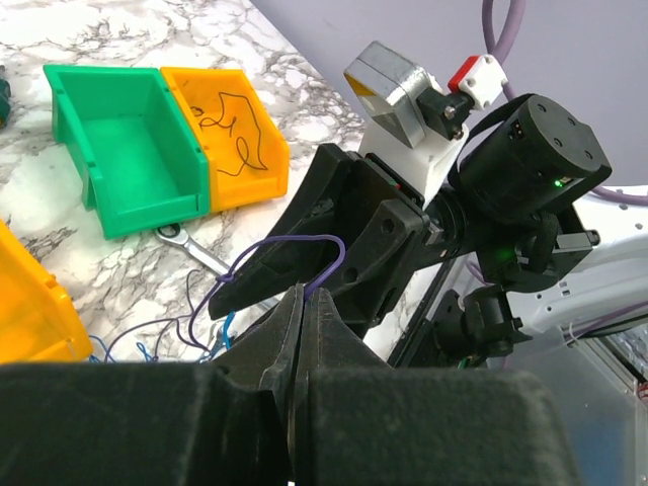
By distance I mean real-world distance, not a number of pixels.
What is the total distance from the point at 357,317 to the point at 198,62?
1.845 ft

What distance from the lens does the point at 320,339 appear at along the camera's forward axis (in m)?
0.091

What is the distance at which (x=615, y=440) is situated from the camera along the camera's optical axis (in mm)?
728

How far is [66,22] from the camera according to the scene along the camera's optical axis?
0.533 meters

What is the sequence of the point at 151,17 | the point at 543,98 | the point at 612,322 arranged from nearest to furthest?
the point at 543,98
the point at 151,17
the point at 612,322

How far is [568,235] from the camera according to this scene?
29.2cm

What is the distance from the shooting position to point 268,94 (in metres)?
0.680

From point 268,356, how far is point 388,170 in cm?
16.3

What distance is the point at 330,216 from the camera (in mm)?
244

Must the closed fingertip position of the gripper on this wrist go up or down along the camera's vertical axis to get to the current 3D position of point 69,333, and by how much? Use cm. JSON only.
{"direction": "down", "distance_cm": 5.4}

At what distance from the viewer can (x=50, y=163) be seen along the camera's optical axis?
17.20 inches

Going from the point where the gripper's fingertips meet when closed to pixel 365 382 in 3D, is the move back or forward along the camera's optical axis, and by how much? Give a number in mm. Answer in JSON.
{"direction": "back", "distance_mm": 117}

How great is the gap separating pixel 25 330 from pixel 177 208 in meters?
0.184

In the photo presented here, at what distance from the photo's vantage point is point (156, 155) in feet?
1.658

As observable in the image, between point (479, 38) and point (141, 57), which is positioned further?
point (479, 38)

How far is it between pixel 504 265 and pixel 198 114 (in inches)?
18.23

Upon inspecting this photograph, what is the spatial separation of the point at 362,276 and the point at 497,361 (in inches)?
21.70

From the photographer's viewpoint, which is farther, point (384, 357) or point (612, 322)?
point (612, 322)

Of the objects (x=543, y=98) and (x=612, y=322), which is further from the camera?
(x=612, y=322)

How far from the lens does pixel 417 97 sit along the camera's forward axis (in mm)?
181

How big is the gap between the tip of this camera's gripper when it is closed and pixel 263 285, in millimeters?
106

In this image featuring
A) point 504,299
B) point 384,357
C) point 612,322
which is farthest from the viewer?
point 612,322

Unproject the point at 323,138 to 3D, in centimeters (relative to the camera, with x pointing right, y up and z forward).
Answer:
(-0.6, 19.4, 70.1)

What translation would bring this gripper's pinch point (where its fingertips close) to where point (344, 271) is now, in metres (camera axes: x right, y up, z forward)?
(0.016, 0.006, 0.062)

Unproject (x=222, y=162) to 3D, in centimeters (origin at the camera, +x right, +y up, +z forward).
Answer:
(-14.7, 12.0, 55.6)

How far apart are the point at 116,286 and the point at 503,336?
455mm

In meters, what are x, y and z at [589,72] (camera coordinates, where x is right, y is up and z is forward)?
(0.393, 0.262, 0.586)
